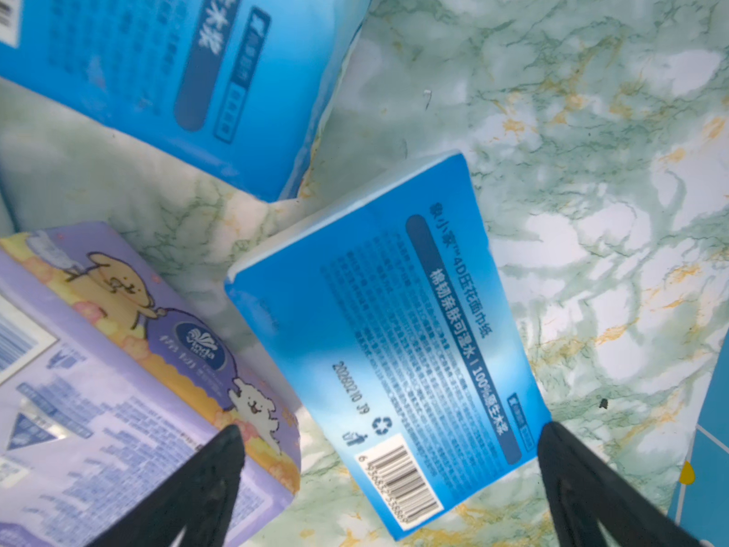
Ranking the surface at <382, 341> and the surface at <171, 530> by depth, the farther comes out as the surface at <382, 341>.
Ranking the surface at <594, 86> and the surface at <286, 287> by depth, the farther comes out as the surface at <594, 86>.
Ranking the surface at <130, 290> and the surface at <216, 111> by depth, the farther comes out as the surface at <130, 290>.
